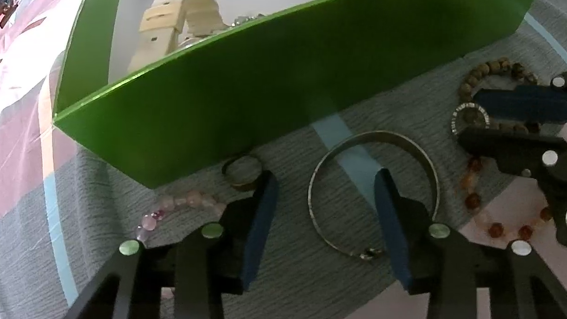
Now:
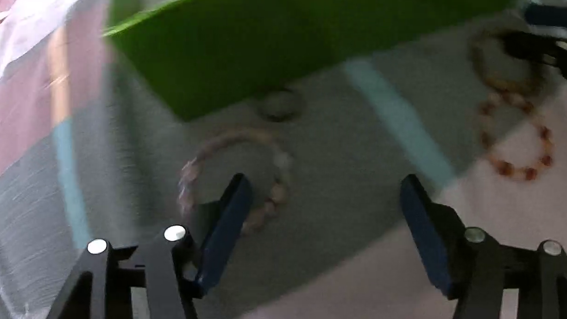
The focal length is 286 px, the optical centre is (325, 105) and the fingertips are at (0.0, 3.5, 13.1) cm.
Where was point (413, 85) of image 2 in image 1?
[393, 143]
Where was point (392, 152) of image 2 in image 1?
[364, 224]
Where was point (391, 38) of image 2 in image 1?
[370, 88]
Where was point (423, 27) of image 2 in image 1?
[407, 70]
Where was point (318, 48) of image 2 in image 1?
[289, 107]
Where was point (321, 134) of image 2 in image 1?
[288, 204]
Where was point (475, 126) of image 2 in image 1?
[461, 186]
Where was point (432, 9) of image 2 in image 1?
[417, 50]
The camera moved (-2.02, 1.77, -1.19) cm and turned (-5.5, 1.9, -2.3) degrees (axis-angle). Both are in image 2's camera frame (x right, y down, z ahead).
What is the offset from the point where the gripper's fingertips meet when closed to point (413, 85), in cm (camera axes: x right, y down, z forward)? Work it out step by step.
Same point in image 1: (393, 143)
Lens distortion: small
Corrected for the turn = (393, 143) rotated by (5.5, -1.9, 2.3) degrees = (382, 118)
Disparity in y = 118 - 85 = 33 px
Pixels from centre = 118 - 105 = 13 px
Depth = (focal length · move down - pixels from centre · move ahead) / disparity = (286 · 1.77 - 13 · (-1.19)) / 33 = (506.22 - (-15.47)) / 33 = 521.69 / 33 = 15.8 cm
Right of the camera = (x - centre x) · depth / focal length = (413 - 325) · 15.8 / 286 = 4.9 cm
Down from the camera = (y - centre y) · depth / focal length = (85 - 105) · 15.8 / 286 = -1.1 cm
From the fingertips = (right, down, depth) - fingertips = (4.9, -1.1, 15.8) - (0.0, 3.5, 13.1) = (4.9, -4.6, 2.7) cm
Would closing now pinch that exact spot? no
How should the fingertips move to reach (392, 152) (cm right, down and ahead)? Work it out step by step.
Same point in image 1: (364, 224)
Lens distortion: small
Corrected for the turn = (364, 224) rotated by (5.5, -1.9, 2.3) degrees = (349, 194)
Disparity in x = 349 - 392 = -43 px
Pixels from centre = 349 - 325 = 24 px
Depth = (focal length · move right - pixels from centre · move ahead) / disparity = (286 · (-2.02) - 24 · (-1.19)) / (-43) = (-577.72 - (-28.56)) / (-43) = -549.16 / (-43) = 12.8 cm
Right of the camera = (x - centre x) · depth / focal length = (392 - 325) · 12.8 / 286 = 3.0 cm
Down from the camera = (y - centre y) · depth / focal length = (152 - 105) · 12.8 / 286 = 2.1 cm
From the fingertips = (right, down, depth) - fingertips = (3.0, 2.1, 12.8) - (0.0, 3.5, 13.1) = (3.0, -1.4, -0.3) cm
Would closing now pinch that exact spot? maybe
